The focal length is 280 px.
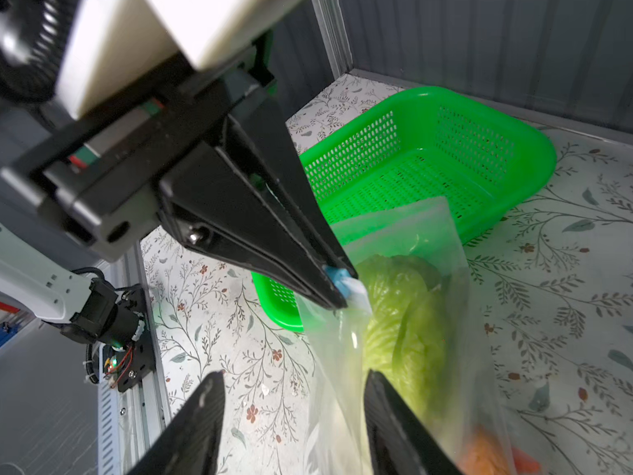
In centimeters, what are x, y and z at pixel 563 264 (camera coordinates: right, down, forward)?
(28.1, 2.8, 34.4)

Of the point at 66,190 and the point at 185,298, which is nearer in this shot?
the point at 66,190

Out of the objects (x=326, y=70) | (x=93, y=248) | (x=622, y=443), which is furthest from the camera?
(x=326, y=70)

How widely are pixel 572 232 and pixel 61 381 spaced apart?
0.865 m

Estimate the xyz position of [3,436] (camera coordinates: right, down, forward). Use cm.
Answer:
(-59.1, 35.2, 48.7)

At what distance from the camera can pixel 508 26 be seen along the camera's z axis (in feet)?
1.464

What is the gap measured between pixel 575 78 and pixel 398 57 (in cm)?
34.3

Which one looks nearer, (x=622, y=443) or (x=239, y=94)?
(x=239, y=94)

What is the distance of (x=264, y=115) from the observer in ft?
0.309

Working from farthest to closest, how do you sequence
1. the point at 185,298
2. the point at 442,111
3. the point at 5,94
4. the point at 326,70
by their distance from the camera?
the point at 326,70
the point at 185,298
the point at 442,111
the point at 5,94

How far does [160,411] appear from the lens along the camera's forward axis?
0.415 m

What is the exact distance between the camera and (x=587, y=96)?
17.01 inches

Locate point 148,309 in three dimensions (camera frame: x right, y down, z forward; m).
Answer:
(-0.343, 0.135, 0.541)

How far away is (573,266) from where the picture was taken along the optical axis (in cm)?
34.0

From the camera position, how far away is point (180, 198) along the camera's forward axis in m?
0.079

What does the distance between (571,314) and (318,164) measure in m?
0.365

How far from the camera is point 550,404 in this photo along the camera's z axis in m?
0.284

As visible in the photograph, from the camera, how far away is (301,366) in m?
0.381

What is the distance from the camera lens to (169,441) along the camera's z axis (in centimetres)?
6.4

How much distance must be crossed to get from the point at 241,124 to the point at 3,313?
111.8 centimetres

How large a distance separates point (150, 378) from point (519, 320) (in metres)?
0.536

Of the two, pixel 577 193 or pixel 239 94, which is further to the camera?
pixel 577 193

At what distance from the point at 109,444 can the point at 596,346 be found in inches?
24.95
